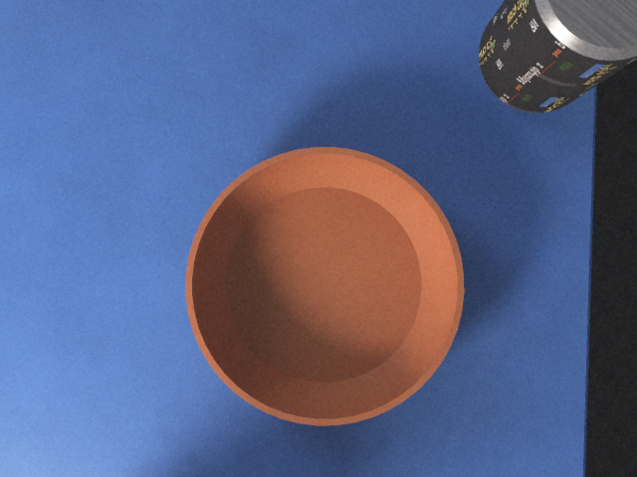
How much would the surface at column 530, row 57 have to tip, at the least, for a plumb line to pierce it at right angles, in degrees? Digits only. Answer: 90
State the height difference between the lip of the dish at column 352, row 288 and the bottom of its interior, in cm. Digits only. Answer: 3
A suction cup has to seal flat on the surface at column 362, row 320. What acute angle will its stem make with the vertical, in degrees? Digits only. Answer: 0
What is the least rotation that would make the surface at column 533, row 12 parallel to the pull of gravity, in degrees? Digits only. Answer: 1
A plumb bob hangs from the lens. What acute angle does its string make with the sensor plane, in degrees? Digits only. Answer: 88
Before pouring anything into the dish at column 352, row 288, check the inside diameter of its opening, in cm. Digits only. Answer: 14
